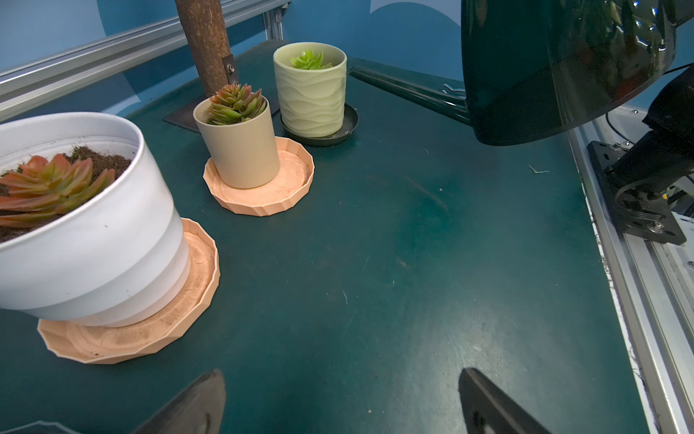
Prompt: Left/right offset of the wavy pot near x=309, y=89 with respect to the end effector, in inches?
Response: Roughly 1.8 inches to the left.

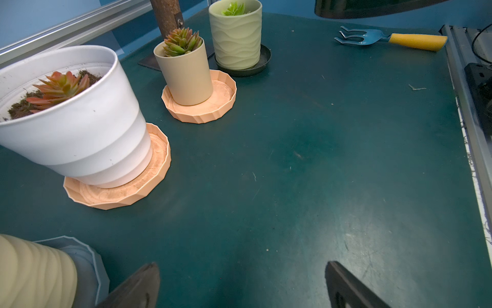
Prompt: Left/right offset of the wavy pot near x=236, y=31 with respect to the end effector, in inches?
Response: Roughly 0.5 inches to the left.

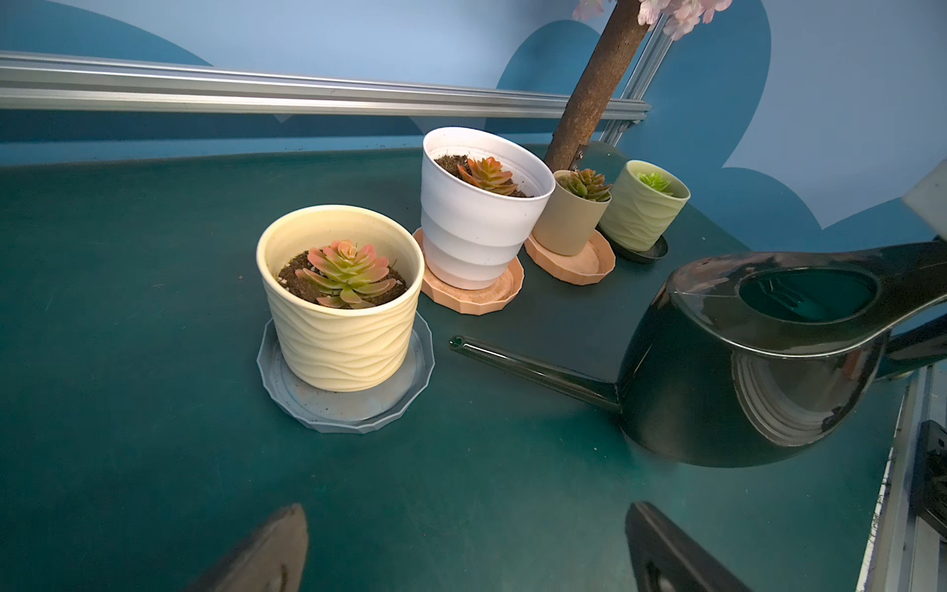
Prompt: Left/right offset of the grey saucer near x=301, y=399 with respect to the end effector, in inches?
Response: Roughly 4.9 inches to the left.

